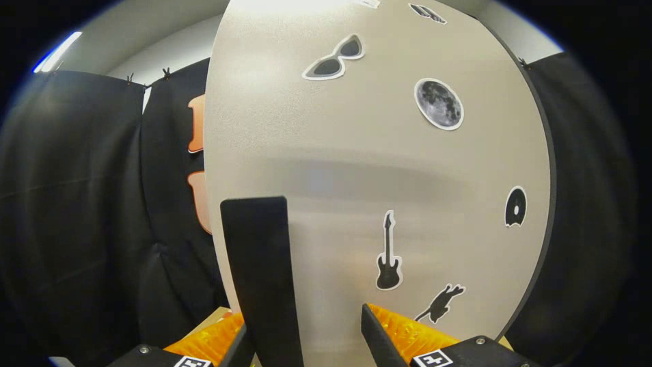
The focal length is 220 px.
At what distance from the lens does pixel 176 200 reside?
26.65 inches

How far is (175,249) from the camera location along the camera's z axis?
2.223 feet

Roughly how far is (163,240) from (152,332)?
19.79 inches

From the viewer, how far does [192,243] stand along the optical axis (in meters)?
0.68

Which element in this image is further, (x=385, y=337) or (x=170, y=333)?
(x=170, y=333)

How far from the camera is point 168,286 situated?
64.9 cm

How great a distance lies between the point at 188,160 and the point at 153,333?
2.859 ft

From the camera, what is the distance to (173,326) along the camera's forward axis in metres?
0.59

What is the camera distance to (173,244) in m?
0.68

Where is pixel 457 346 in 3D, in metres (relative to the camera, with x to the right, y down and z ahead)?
(0.061, 0.076, 0.058)

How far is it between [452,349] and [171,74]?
123.5cm

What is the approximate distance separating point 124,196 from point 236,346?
3.146 feet

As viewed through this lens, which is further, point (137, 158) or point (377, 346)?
point (137, 158)

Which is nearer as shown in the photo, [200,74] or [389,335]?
[389,335]

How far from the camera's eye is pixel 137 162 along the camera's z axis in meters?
0.69

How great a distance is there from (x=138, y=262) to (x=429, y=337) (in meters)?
1.04

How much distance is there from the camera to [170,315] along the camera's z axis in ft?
1.99

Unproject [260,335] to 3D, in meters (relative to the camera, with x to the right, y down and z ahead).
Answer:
(-0.037, 0.098, 0.095)

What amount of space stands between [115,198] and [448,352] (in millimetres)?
1042

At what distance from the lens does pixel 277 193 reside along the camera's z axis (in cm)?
12.5

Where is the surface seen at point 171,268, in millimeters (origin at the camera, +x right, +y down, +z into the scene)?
(-619, 366, 676)
